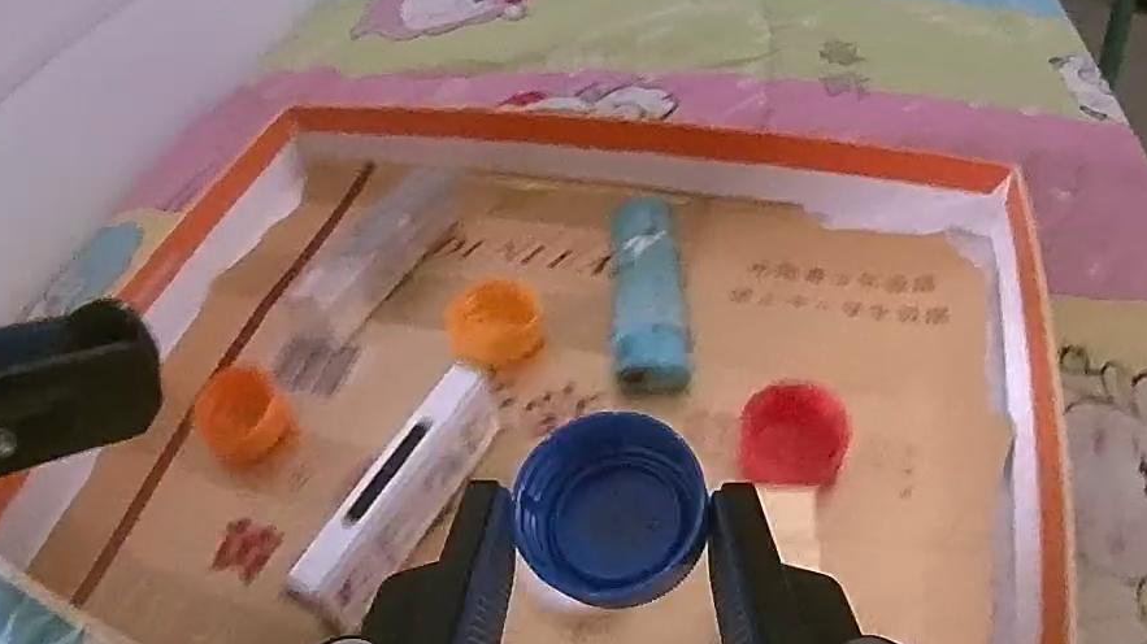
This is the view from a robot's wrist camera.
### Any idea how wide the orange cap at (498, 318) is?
1.2in

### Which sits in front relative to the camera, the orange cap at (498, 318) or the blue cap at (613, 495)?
The blue cap

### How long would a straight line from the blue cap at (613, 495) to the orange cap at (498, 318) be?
5.6in

